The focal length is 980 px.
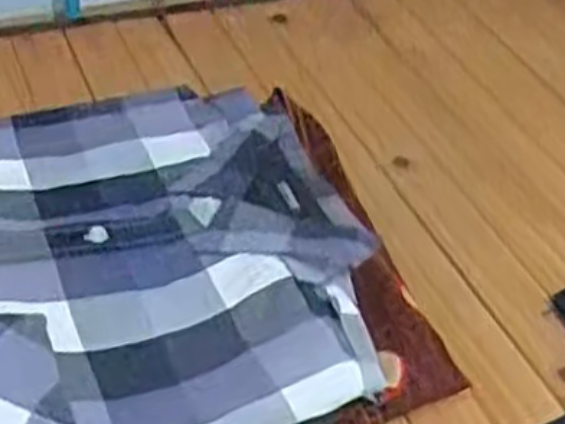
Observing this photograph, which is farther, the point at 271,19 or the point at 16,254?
the point at 271,19

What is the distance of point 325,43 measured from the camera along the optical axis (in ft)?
3.511

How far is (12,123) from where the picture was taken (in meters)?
0.756

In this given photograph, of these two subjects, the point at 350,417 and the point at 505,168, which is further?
the point at 505,168

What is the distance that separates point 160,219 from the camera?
665 millimetres

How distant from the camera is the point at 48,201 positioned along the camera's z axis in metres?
0.676

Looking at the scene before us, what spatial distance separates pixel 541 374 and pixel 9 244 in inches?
14.27

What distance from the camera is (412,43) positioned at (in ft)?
3.401

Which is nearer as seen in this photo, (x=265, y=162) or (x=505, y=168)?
(x=265, y=162)

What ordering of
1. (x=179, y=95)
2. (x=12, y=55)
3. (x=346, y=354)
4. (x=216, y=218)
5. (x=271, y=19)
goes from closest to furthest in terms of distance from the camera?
(x=346, y=354), (x=216, y=218), (x=179, y=95), (x=12, y=55), (x=271, y=19)

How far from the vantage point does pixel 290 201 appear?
684mm

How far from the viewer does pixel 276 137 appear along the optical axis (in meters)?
0.758

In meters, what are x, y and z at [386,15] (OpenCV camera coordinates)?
(0.111, -0.208, 1.031)

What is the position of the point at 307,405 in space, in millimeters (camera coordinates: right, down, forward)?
(14, 106, 540)

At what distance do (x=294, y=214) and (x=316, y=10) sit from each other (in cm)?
44.5

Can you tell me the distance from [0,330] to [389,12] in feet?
2.016

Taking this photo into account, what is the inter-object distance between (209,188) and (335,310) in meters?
0.154

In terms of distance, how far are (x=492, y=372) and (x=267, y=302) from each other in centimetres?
17.4

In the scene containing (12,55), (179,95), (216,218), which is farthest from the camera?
(12,55)

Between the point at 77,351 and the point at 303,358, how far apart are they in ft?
0.432

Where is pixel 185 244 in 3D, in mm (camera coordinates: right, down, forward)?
(-64, 21, 646)

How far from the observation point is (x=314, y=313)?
0.593 metres

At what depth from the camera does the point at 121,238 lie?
0.647 m
